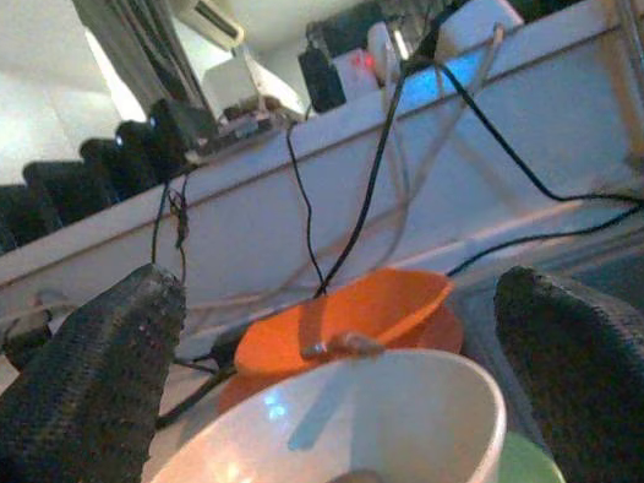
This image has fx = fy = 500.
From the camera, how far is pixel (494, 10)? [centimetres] 50.3 cm.
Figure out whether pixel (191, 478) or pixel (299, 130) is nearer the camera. Pixel (191, 478).
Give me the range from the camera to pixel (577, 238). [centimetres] 54.7 cm.
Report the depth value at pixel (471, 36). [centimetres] 51.2 cm.
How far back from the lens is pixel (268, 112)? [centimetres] 55.8 cm.
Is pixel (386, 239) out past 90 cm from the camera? No.
